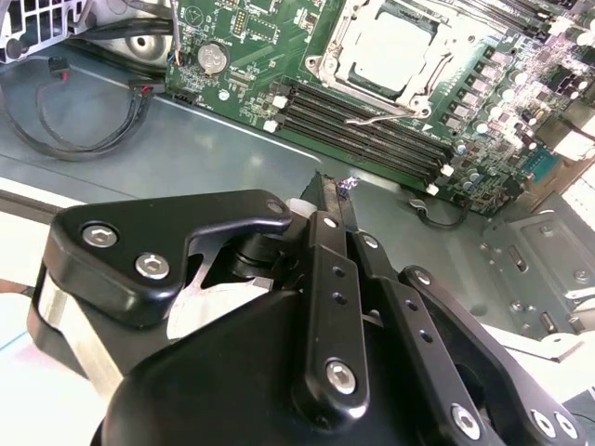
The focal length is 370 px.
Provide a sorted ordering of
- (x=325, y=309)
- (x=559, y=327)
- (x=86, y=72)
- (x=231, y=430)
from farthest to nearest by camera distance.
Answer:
(x=86, y=72) → (x=559, y=327) → (x=325, y=309) → (x=231, y=430)

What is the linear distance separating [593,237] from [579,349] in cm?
7.9

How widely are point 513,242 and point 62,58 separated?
33.6 cm

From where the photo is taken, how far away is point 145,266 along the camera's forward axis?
0.072 metres

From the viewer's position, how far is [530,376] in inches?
3.61

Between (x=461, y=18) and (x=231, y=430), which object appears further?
(x=461, y=18)

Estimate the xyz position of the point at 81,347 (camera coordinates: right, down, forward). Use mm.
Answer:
(-42, 25, 71)

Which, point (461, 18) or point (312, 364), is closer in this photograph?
point (312, 364)

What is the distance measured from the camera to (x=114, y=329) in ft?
0.226

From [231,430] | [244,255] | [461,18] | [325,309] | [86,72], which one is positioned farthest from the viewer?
[86,72]

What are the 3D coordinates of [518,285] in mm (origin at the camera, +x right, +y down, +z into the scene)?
(155, 45, 255)

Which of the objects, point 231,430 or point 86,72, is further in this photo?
point 86,72

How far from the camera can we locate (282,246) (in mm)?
110

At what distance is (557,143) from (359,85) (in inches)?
5.93

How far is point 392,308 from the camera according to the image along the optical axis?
0.090m

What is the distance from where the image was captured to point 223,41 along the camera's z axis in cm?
25.5

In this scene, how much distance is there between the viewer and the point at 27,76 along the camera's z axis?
21.7cm

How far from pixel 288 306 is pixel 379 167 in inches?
9.71

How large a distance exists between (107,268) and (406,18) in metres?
0.245

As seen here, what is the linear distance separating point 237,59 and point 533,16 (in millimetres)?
198

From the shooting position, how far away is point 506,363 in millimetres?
92

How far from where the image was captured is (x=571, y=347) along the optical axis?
212mm

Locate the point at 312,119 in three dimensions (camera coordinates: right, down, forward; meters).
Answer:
(0.013, -0.078, 0.283)
